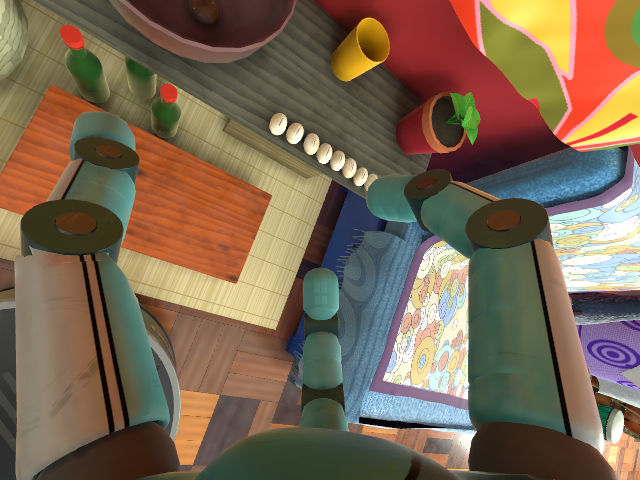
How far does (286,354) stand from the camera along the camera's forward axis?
3.506 feet

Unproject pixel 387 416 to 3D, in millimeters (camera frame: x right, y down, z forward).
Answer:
(177, 462, 781)

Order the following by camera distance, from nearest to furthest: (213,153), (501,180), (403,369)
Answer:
(501,180) → (403,369) → (213,153)

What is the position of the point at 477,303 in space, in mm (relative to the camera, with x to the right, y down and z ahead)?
(35, 14, 66)

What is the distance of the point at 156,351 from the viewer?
0.644 metres

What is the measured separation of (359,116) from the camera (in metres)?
0.570

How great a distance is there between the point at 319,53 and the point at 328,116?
106mm

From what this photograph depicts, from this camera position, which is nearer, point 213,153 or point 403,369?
point 403,369

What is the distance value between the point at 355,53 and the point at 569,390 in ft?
1.749

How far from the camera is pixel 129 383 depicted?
5.1 cm

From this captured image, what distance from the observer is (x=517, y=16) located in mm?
271

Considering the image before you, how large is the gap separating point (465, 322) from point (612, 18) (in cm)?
79.8

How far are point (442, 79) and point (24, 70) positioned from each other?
3.085 feet

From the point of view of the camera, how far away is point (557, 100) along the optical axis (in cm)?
33.9

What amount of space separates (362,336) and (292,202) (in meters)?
0.517

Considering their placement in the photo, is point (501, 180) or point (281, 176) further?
point (281, 176)

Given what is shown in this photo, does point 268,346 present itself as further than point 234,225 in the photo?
Yes

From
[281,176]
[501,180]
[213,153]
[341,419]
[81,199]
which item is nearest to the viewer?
[81,199]

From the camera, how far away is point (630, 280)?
0.751 metres

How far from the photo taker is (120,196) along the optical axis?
8.4cm

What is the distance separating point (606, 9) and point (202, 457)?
1.271 metres

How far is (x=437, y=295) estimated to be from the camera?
2.732 feet

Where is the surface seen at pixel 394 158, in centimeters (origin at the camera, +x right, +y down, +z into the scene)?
(15.4, -16.9, 61.8)
